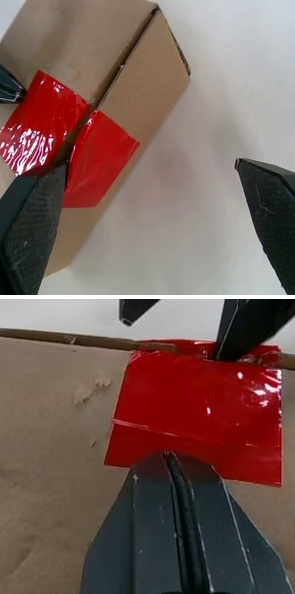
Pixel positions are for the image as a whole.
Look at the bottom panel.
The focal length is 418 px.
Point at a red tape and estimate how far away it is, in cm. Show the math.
Pixel: (202, 412)
Endpoints: (118, 398), (279, 418)
Size in pixels = √((279 − 118)² + (418 − 398)²) = 162 px
Real size ≈ 4.5 cm
Depth = focal length × real size / size in pixels = 418 × 4.5 / 162 = 11.6 cm
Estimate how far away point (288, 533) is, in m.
0.10
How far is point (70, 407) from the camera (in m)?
0.12
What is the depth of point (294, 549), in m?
0.09
